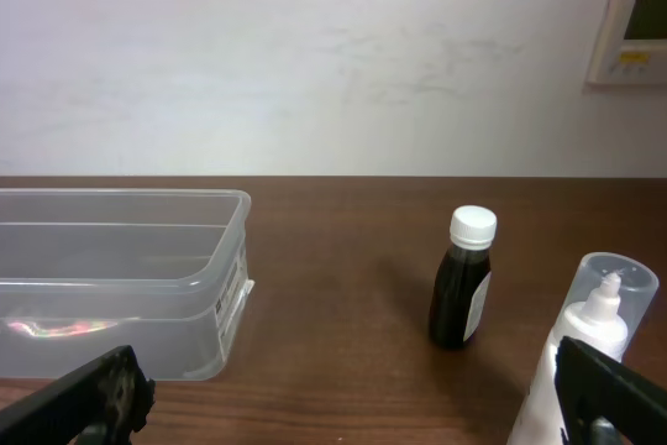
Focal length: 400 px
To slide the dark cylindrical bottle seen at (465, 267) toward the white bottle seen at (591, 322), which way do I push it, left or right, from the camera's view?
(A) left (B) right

(B)

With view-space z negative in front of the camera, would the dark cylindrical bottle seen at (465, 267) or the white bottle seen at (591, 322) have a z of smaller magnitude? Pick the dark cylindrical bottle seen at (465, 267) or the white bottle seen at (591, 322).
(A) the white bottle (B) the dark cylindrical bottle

(A)

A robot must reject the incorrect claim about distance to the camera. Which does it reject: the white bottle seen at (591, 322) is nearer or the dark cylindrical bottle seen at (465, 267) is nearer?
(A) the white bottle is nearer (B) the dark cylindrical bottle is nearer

(B)

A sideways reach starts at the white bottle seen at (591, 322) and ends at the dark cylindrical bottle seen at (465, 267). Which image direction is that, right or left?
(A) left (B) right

(A)

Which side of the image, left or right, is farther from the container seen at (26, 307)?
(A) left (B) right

(B)

